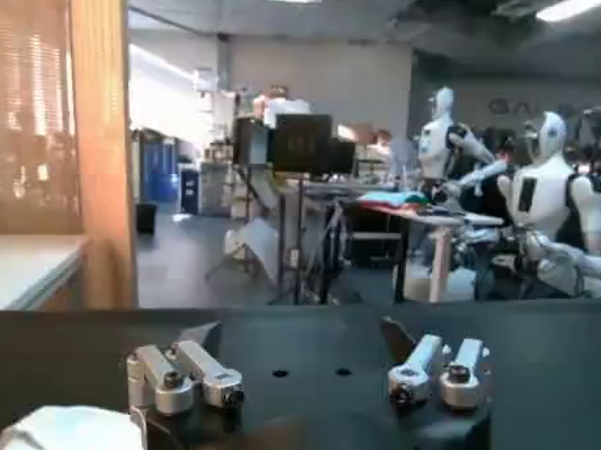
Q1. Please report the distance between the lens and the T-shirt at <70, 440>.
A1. 32.5 centimetres.

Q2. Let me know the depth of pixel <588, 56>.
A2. 521.8 centimetres.

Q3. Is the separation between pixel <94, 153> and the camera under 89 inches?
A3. Yes.

